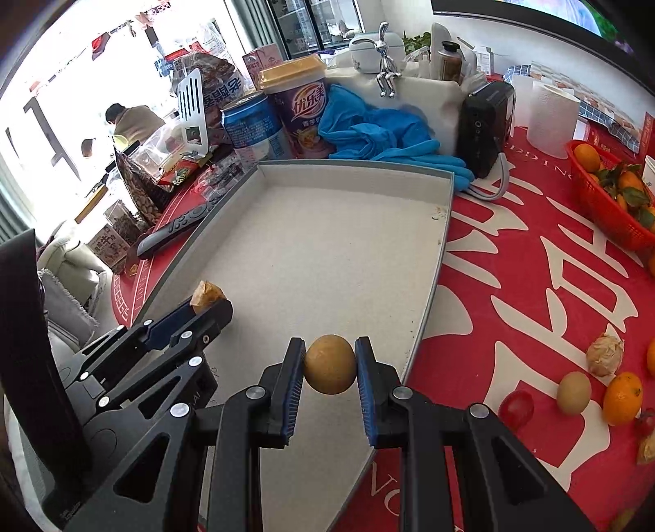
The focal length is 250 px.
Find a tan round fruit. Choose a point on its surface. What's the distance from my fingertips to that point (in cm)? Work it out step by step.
Where the fingertips would meet: pixel (332, 349), depth ≈ 12.9 cm
Tan round fruit: pixel (330, 364), depth ≈ 10.1 cm
Forward = object depth - fingertip depth = 10.1 - 12.9 = -2.8 cm
Right of the fingertips ≈ -0.1 cm
Down from the fingertips ≈ -0.1 cm
Total distance = √(forward² + right² + down²) = √((-2.8)² + (-0.1)² + (-0.1)²) = 2.8 cm
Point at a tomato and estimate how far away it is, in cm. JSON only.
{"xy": [517, 407], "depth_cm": 9.1}
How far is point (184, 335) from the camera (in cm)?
12.0
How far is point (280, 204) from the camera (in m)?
0.250
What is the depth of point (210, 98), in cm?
30.6
